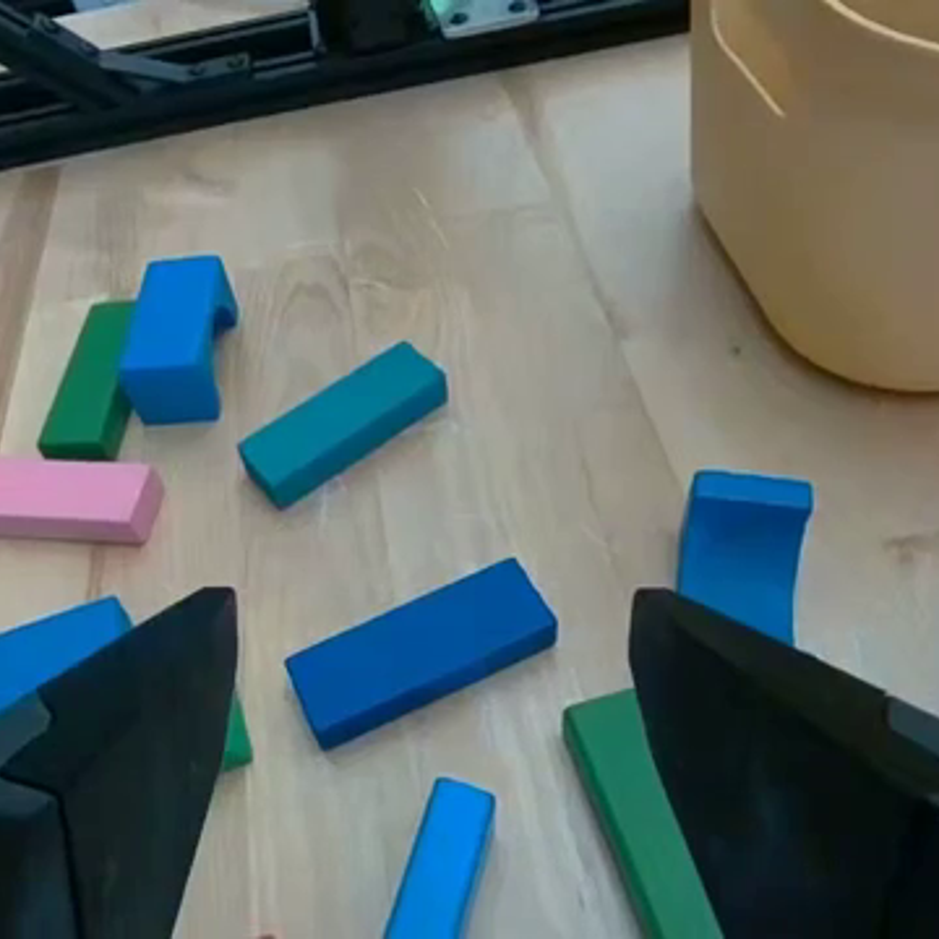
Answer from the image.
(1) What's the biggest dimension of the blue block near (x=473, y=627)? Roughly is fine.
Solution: 7 cm
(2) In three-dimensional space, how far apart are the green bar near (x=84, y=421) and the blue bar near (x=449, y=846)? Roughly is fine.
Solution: 19 cm
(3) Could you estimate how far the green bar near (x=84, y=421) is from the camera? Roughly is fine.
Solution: 30 cm
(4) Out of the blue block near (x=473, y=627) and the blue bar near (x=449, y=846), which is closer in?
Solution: the blue bar
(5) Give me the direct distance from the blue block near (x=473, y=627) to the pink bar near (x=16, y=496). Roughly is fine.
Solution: 16 cm
